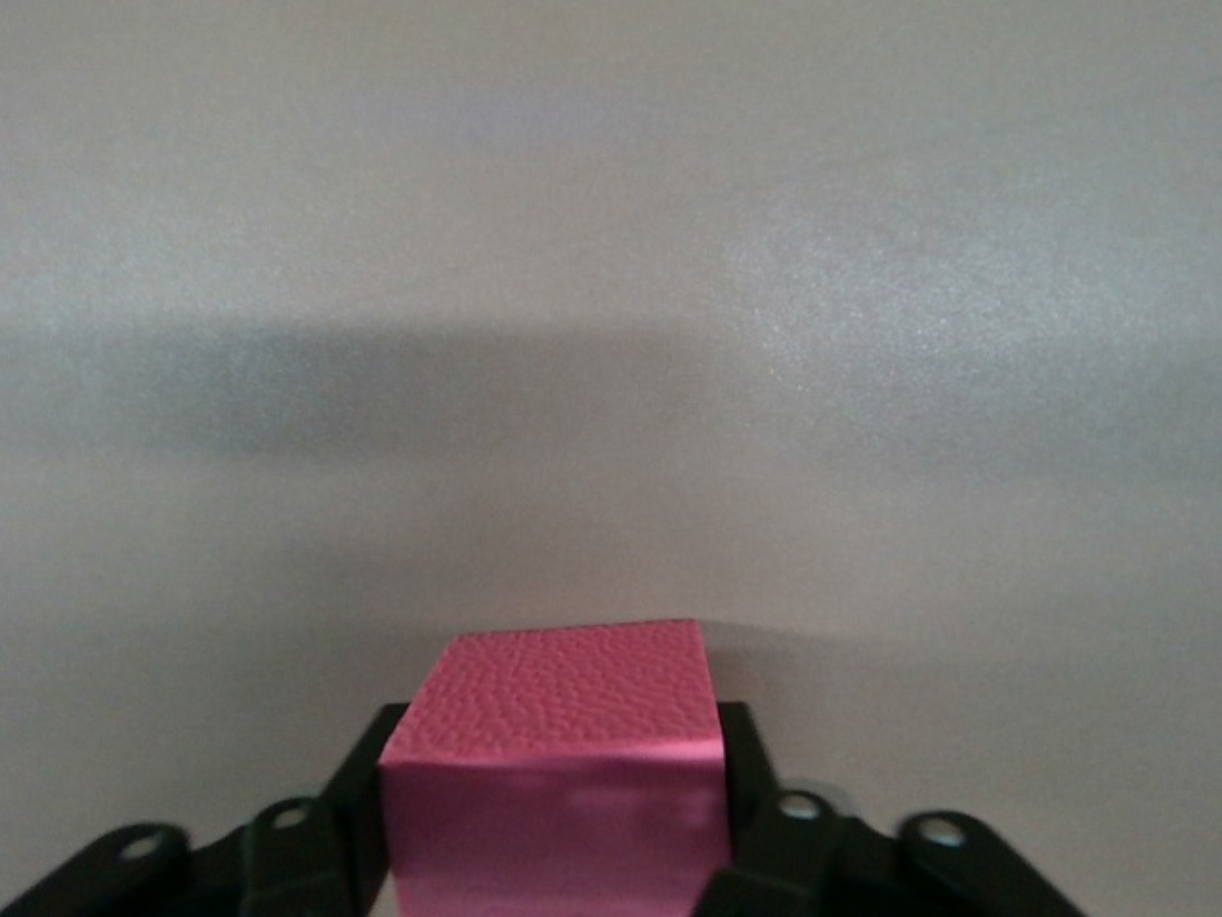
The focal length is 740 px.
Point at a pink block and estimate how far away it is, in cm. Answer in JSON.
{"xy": [554, 763], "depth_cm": 12.5}
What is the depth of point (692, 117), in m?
0.161
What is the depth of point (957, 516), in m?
0.171
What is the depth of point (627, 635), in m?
0.171
